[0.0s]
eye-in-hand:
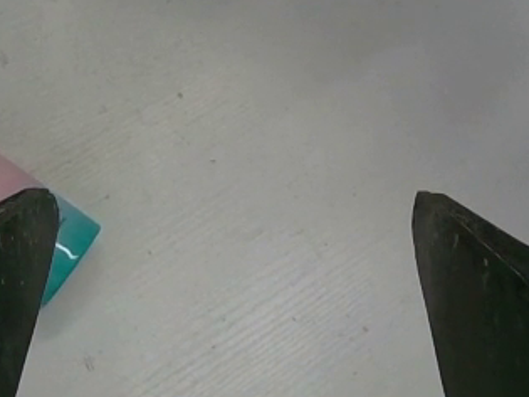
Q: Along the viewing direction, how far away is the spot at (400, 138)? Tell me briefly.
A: Maybe 38.5 cm.
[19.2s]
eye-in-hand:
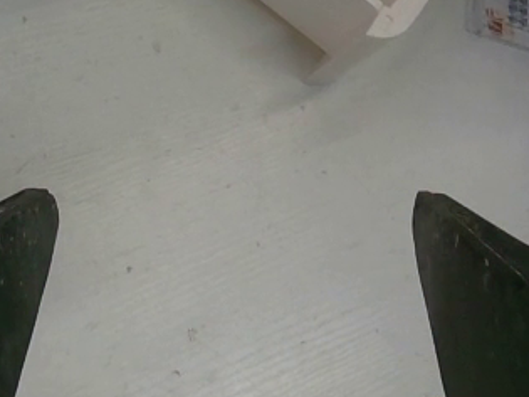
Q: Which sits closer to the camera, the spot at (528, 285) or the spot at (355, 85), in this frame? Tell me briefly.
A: The spot at (528, 285), I think.
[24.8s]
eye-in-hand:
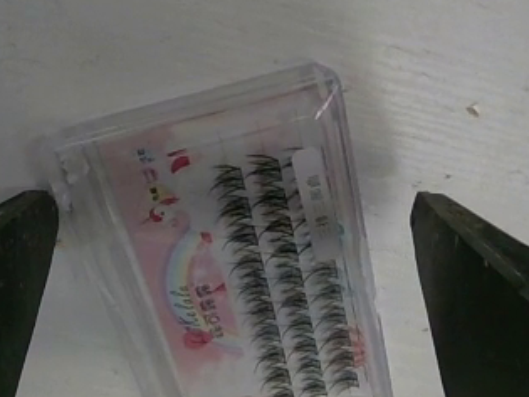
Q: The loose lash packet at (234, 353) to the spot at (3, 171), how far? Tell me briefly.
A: Roughly 7.9 cm in a straight line.
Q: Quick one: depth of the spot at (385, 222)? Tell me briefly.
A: About 16.9 cm from the camera.
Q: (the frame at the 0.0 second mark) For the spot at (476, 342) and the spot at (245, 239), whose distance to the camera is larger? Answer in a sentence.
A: The spot at (245, 239) is the more distant one.
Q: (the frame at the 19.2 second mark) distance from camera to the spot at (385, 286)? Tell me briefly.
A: Looks like 37.8 cm.
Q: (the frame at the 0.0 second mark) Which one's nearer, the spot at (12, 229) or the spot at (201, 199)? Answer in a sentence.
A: It's the spot at (12, 229).
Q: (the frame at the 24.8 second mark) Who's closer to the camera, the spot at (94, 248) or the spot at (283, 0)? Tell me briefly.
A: The spot at (283, 0), it seems.
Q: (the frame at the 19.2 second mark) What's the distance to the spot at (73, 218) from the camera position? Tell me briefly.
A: Depth: 32.4 cm.
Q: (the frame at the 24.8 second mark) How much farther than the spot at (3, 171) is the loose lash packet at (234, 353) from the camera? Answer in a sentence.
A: It's 3.9 cm deeper.
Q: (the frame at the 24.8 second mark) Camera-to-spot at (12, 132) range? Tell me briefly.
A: Maybe 14.0 cm.
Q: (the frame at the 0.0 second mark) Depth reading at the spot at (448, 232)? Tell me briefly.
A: 12.4 cm or so.
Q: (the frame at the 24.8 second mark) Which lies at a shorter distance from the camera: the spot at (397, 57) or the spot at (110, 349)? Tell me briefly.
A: Should be the spot at (397, 57).
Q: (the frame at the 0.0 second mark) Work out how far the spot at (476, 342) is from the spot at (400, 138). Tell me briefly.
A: ~28.4 cm
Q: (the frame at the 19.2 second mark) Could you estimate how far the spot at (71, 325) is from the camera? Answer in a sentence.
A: I'd estimate 31.7 cm.
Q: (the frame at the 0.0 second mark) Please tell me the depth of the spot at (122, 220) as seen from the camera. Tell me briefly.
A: 32.6 cm.
